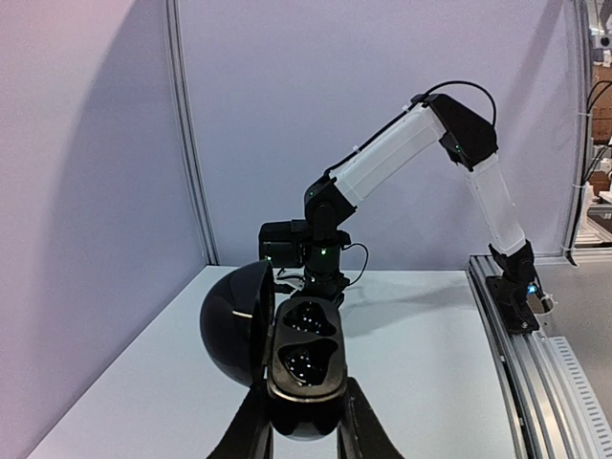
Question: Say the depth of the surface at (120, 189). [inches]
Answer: about 23.9 inches

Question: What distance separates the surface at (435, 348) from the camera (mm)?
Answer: about 511 millimeters

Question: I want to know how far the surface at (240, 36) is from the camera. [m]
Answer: about 0.711 meters

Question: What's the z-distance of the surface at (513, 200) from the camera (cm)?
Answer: about 69.7 centimeters

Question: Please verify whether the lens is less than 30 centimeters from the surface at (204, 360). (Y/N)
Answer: N

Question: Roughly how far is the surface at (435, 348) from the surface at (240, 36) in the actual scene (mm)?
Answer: about 813 millimeters

